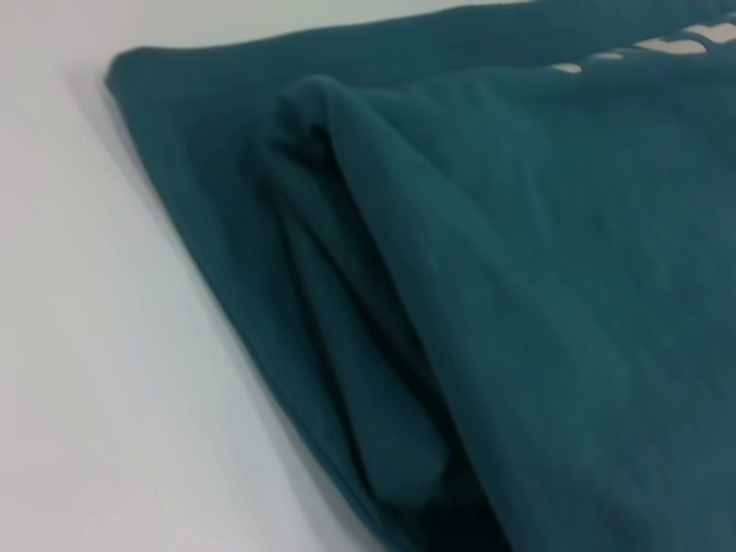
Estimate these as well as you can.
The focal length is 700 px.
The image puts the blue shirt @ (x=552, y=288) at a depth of 239 mm.
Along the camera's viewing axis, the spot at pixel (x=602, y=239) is 267 mm out.
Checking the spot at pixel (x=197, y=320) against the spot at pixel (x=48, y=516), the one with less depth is the spot at pixel (x=48, y=516).
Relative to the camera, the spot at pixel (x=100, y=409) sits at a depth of 199 mm.
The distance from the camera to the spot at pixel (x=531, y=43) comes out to 339 mm.
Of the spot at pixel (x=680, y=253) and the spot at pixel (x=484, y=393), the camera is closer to the spot at pixel (x=484, y=393).
